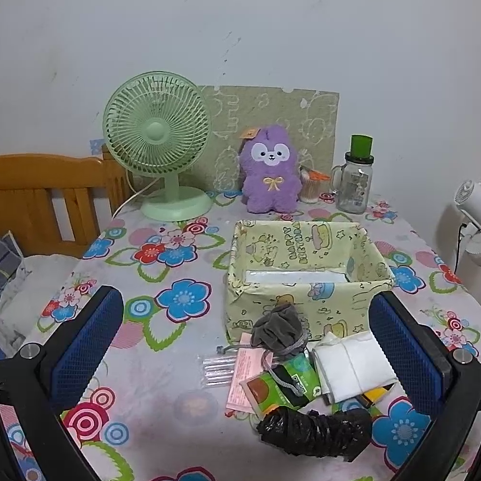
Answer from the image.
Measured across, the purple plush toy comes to 5 inches.
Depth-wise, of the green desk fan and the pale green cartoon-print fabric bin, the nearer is the pale green cartoon-print fabric bin.
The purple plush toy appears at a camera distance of 27 inches.
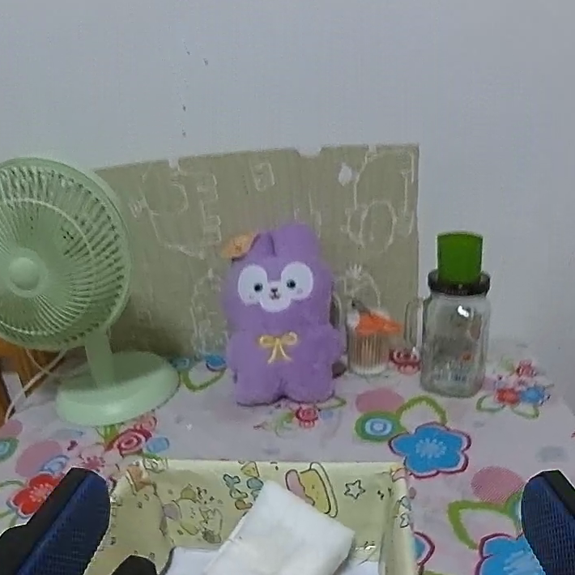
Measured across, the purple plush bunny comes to 5 inches.
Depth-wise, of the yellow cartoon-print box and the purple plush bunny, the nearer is the yellow cartoon-print box.
